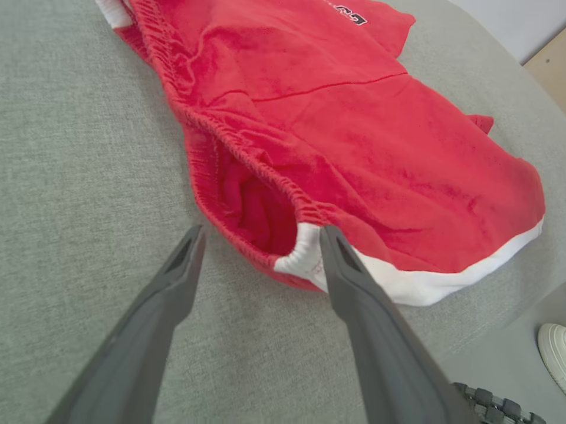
Depth ordering question: the spot at <0, 32> in front of the spot at <369, 320> relative to the camera?
a) Yes
b) No

b

closer one? the red shorts seen at <355, 136> / the spot at <509, 208>
a) the spot at <509, 208>
b) the red shorts seen at <355, 136>

b

Can you tell how far the spot at <372, 327> is from the camera?
a) 70mm
b) 41mm

a

Tell me how much more distant the spot at <548, 266> is than the spot at <83, 135>.
a) 149mm
b) 71mm
c) 314mm
d) 660mm

a

Need depth of the spot at <10, 314> from the camera.
a) 63mm
b) 154mm
c) 99mm
d) 41mm

c

Please determine how far apart the spot at <10, 314> and the spot at <0, 32> are.
a) 150mm
b) 81mm

a

Say how far the spot at <369, 320> is from the red shorts seen at <355, 136>.
a) 148mm
b) 302mm

a

